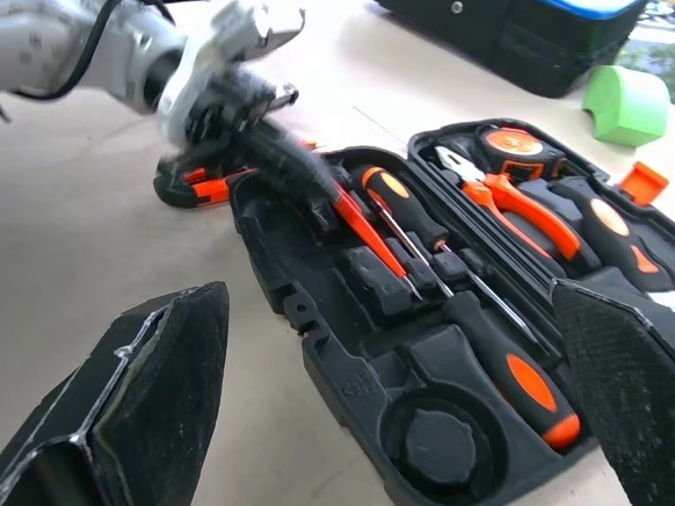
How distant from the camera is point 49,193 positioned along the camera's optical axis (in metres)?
0.32

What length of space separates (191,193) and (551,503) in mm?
269

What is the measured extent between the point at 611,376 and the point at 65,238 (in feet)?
1.01

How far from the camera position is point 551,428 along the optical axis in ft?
0.69

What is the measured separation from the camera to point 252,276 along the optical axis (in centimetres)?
27.9

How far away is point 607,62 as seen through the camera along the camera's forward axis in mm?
510

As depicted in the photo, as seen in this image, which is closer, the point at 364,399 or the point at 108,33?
the point at 364,399

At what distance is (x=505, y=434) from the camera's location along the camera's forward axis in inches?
8.17

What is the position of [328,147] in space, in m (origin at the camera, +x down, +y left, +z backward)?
(-0.088, 0.007, -0.383)

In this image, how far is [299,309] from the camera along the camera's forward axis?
24.6cm

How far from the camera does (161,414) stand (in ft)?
0.22

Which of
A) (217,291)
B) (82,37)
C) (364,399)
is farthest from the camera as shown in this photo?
(82,37)

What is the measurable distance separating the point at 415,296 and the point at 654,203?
246 millimetres

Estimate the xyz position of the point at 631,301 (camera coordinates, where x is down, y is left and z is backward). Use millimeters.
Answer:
(8, -50, -77)

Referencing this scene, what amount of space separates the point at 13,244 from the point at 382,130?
295 millimetres

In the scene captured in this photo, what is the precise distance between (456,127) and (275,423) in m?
0.27

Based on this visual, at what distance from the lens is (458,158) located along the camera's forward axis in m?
0.35

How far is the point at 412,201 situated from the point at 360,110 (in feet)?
0.53

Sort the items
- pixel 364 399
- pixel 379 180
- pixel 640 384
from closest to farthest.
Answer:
pixel 640 384, pixel 364 399, pixel 379 180

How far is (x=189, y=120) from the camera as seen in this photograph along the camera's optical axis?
254 mm

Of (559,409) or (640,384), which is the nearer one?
(640,384)

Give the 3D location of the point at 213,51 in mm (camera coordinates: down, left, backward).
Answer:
(-107, 66, -240)

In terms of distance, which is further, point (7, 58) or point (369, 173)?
point (369, 173)
